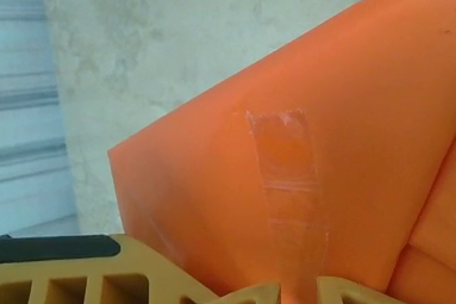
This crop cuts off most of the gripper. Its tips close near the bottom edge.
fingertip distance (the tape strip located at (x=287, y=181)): 1.0 inches.
